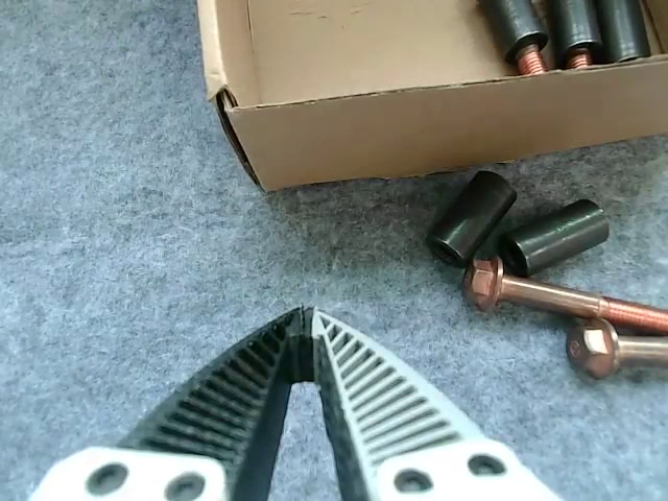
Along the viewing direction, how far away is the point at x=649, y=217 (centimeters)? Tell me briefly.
Close to 17.7 centimeters.
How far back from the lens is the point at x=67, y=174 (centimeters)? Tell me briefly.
Estimated at 19.6 centimeters.
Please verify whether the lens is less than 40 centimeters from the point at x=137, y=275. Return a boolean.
true
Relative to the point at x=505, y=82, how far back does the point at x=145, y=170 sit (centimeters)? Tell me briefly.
About 6.1 centimeters.
